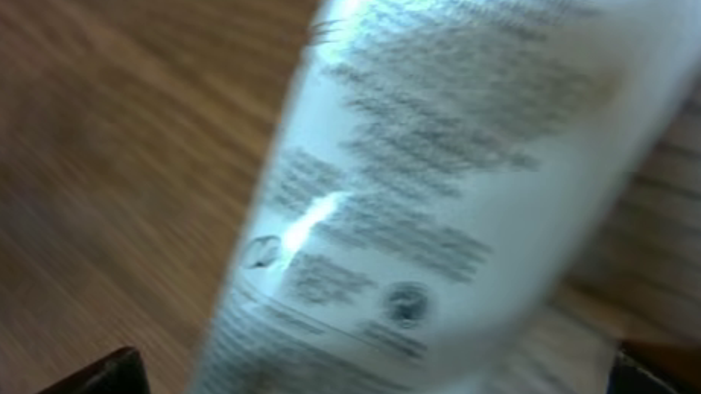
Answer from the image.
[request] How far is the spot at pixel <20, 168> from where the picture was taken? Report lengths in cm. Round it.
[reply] 19 cm
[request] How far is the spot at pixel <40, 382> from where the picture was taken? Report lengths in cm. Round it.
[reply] 20 cm
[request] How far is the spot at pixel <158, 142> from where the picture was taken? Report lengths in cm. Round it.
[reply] 16 cm
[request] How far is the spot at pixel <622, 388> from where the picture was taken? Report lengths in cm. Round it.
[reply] 9 cm
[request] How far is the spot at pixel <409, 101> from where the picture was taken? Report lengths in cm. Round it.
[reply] 8 cm
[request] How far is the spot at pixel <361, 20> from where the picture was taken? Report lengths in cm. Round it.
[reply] 8 cm
